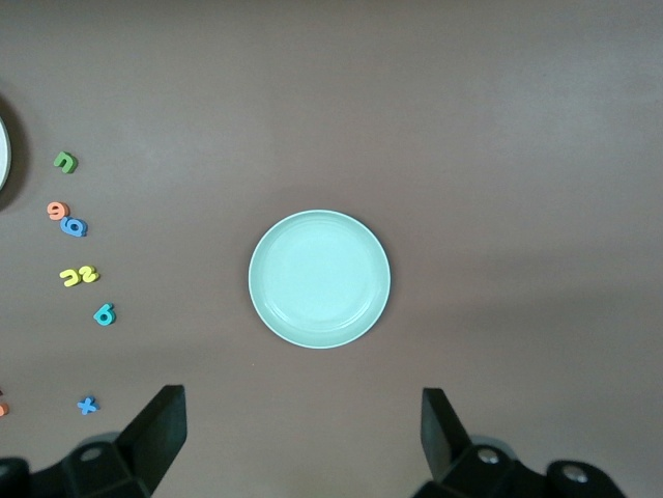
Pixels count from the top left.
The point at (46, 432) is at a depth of 64.0cm.
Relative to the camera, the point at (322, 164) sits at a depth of 56.2cm.
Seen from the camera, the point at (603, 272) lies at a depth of 57.7cm.
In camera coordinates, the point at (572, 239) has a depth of 57.0cm.
